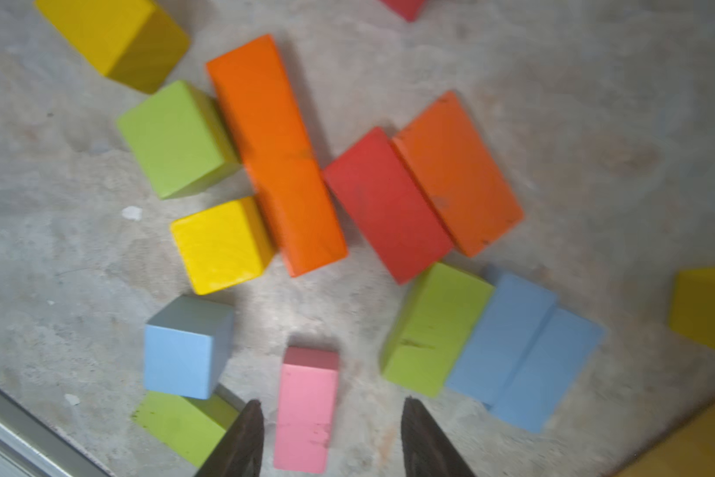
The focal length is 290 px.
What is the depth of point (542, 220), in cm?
14.2
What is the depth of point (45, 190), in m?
0.144
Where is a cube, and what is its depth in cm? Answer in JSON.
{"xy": [186, 348], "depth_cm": 12.7}
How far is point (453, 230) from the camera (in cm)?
13.0
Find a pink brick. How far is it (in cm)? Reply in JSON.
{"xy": [305, 409], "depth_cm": 14.9}
